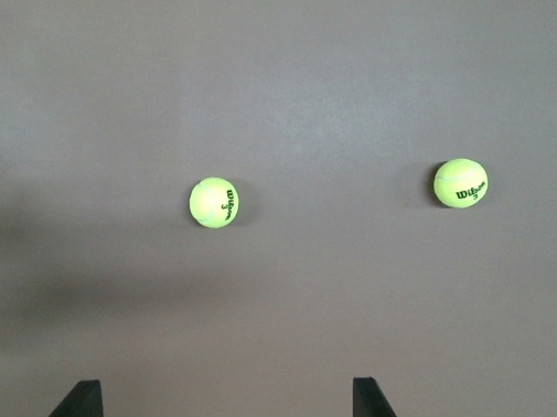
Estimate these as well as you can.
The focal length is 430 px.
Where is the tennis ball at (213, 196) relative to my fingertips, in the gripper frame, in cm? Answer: left 4.1, up 5.8, forward 40.3
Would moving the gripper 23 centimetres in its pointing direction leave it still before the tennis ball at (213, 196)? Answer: yep
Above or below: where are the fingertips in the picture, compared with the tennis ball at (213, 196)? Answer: below
